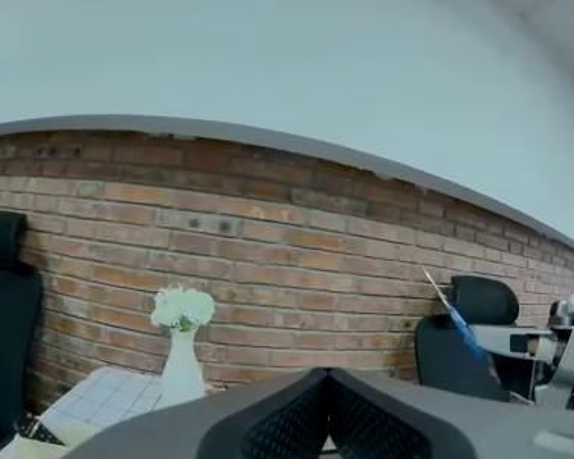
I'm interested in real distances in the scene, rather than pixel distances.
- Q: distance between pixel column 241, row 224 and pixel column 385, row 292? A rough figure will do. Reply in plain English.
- The segment joining pixel column 241, row 224 and pixel column 385, row 292 has a length of 0.47 metres.
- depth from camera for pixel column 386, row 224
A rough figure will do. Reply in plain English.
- From the lens, pixel column 386, row 224 is about 0.67 metres away.
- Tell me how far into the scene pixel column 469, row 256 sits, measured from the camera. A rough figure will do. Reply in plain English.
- The depth at pixel column 469, row 256 is 0.70 metres.
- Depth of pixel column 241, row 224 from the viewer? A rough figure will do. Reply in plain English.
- Along the camera's viewing axis, pixel column 241, row 224 is 0.63 metres out.
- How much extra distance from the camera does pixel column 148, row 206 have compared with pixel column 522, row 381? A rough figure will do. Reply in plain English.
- How much farther pixel column 148, row 206 is than pixel column 522, row 381 from the camera: 0.47 metres.
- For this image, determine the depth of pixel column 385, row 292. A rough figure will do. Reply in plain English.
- The depth of pixel column 385, row 292 is 0.65 metres.
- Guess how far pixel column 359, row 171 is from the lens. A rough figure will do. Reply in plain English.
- The photo places pixel column 359, row 171 at a depth of 0.68 metres.
